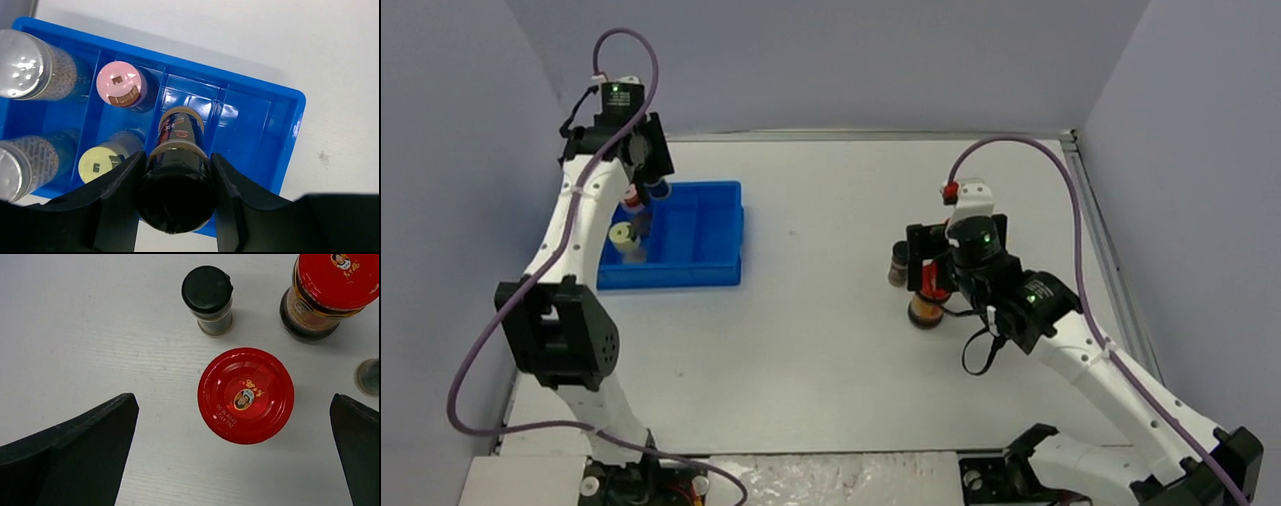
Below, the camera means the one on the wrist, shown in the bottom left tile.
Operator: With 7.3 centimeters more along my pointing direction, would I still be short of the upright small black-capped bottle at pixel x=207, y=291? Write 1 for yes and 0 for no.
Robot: 1
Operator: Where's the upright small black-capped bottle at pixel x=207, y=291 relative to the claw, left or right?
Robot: Left.
